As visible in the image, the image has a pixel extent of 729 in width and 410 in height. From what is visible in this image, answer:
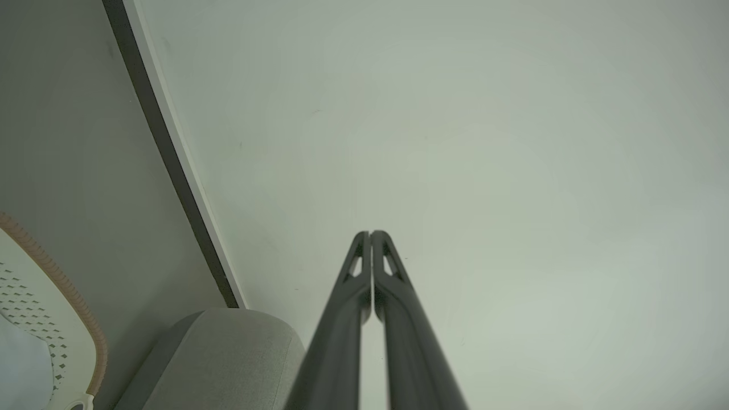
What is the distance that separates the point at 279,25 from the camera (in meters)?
0.45

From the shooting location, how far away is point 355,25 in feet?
1.48

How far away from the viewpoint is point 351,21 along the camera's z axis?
44.8 cm
